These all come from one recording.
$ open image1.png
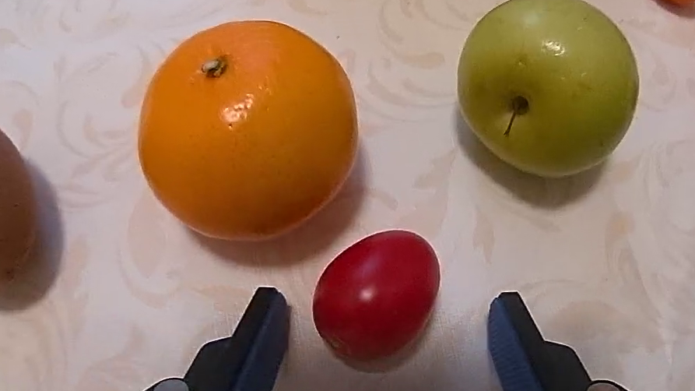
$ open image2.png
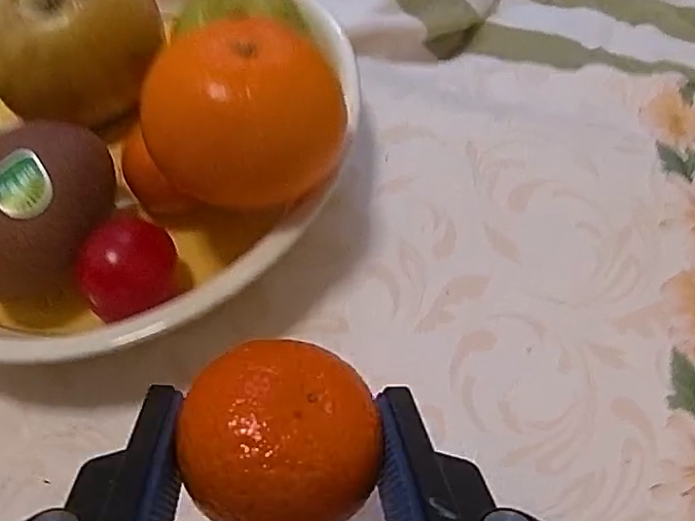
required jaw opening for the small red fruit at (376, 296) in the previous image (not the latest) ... 3.5 cm
